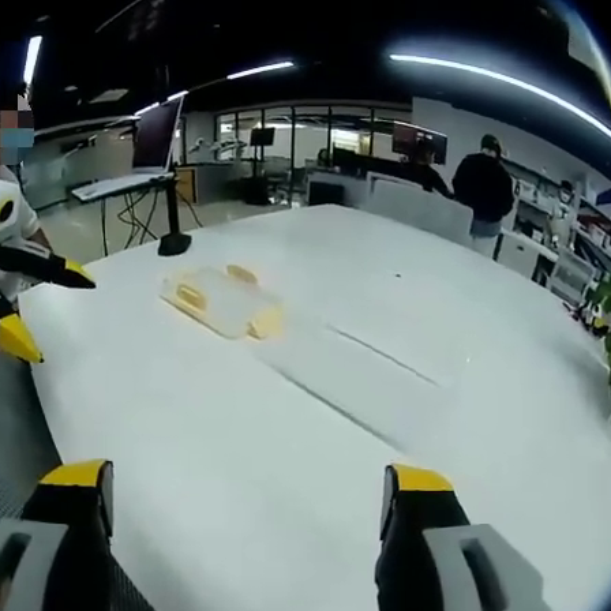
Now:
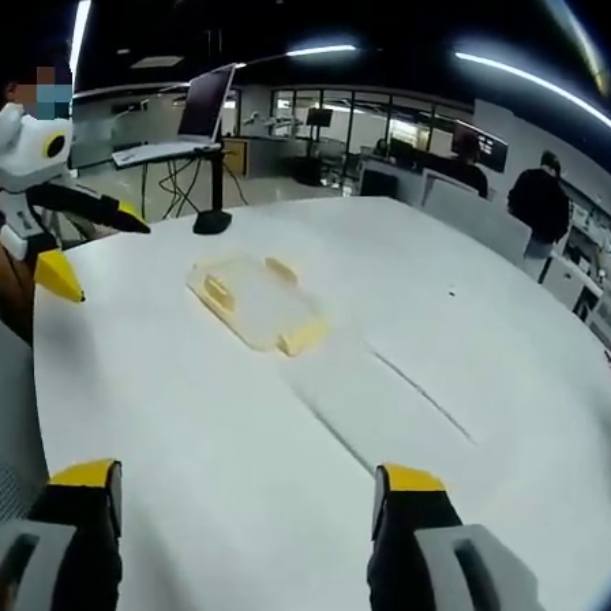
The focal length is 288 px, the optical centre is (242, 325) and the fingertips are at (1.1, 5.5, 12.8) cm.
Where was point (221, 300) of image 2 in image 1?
[194, 302]
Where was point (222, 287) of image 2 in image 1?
[195, 291]
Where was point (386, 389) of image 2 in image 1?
[351, 355]
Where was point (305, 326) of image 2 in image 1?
[270, 316]
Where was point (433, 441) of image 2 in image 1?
[402, 391]
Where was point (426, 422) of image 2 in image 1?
[392, 377]
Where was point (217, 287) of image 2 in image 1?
[189, 292]
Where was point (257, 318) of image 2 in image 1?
[226, 314]
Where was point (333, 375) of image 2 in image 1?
[300, 350]
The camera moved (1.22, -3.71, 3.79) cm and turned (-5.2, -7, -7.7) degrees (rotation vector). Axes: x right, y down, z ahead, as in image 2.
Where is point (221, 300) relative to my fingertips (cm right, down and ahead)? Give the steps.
Same point in image 1: (194, 302)
Lens distortion: small
Without the rotation = (194, 302) rotated by (5.2, 7, 7.7) degrees = (234, 272)
Parallax in y = 272 - 300 = -28 px
Pixels from centre = 272 - 325 = -53 px
Depth = (focal length * move down - pixels from centre * move ahead) / parallax = (288 * (-3.71) - (-53) * 3.79) / (-28) = (-1068.48 - (-200.87)) / (-28) = -867.61 / (-28) = 31.0 cm
Right of the camera = (x - centre x) * depth / focal length = (221 - 242) * 31.0 / 288 = -2.3 cm
Down from the camera = (y - centre y) * depth / focal length = (300 - 325) * 31.0 / 288 = -2.7 cm
From the fingertips = (right, down, depth) - fingertips = (-2.3, -2.7, 31.0) - (1.1, 5.5, 12.8) = (-3.4, -8.2, 18.2) cm
Is that point where the fingertips would close? no
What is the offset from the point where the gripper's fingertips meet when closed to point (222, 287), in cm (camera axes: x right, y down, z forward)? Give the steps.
Same point in image 1: (195, 291)
Lens distortion: small
Without the rotation = (195, 291) rotated by (5.2, 7, 7.7) degrees = (237, 261)
Parallax in y = 261 - 287 = -26 px
Pixels from centre = 261 - 325 = -64 px
Depth = (focal length * move down - pixels from centre * move ahead) / parallax = (288 * (-3.71) - (-64) * 3.79) / (-26) = (-1068.48 - (-242.56)) / (-26) = -825.92 / (-26) = 31.8 cm
Right of the camera ~ -2.1 cm
Down from the camera ~ -4.3 cm
From the fingertips = (right, down, depth) - fingertips = (-2.1, -4.3, 31.8) - (1.1, 5.5, 12.8) = (-3.2, -9.8, 19.0) cm
Is that point where the fingertips would close? no
